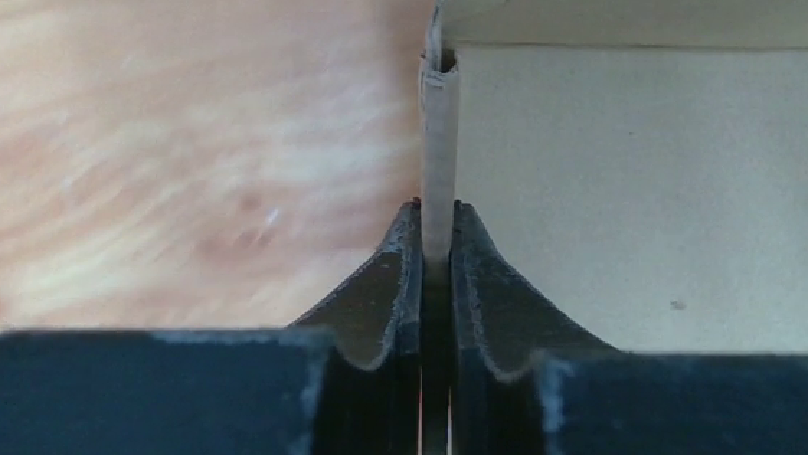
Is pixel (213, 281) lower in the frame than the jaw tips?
Yes.

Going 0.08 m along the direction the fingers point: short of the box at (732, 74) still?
no

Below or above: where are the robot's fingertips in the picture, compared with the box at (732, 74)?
The robot's fingertips appear below the box at (732, 74) in the picture.

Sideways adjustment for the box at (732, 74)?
0.077 m right or so.

